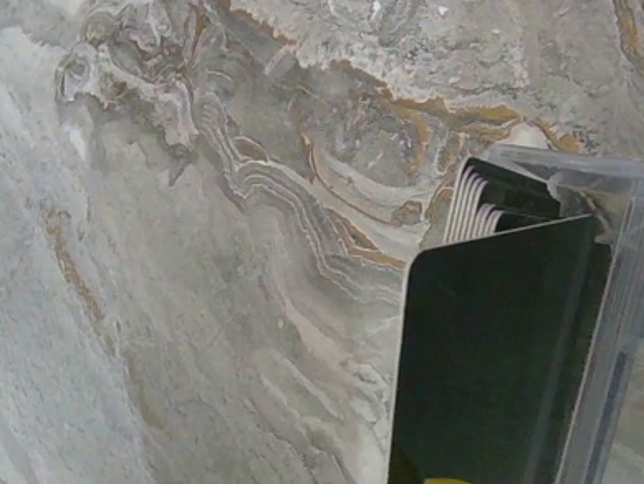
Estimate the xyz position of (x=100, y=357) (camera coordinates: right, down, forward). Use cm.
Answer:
(-8.9, 4.7, 26.8)

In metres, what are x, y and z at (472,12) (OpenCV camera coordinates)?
(0.038, -0.058, 0.162)

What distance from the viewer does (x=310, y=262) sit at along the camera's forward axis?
7.68 inches

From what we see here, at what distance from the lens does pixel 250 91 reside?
215 millimetres

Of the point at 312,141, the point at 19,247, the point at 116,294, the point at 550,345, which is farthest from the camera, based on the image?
the point at 19,247

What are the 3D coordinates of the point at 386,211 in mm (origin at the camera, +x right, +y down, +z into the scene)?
(18, -8, 177)

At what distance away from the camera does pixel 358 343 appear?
0.182 metres

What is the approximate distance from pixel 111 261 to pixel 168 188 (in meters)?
0.045

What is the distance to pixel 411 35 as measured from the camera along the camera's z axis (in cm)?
17.4

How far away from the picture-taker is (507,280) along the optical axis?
0.091 m

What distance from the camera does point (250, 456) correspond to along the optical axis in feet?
0.685

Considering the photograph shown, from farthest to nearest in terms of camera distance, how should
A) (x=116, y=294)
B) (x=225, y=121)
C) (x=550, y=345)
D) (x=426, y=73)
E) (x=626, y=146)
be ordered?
(x=116, y=294)
(x=225, y=121)
(x=426, y=73)
(x=626, y=146)
(x=550, y=345)

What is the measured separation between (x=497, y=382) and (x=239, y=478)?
0.461 feet

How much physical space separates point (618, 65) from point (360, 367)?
10.1 centimetres

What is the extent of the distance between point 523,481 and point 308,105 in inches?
5.06

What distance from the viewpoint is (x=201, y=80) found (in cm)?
23.2

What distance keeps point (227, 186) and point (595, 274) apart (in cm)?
13.2

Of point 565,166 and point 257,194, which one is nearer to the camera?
point 565,166

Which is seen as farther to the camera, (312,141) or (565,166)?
(312,141)

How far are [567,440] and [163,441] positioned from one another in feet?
0.506

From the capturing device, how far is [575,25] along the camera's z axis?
5.70 inches

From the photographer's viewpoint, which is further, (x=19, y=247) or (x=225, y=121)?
(x=19, y=247)

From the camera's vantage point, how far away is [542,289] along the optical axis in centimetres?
9.9
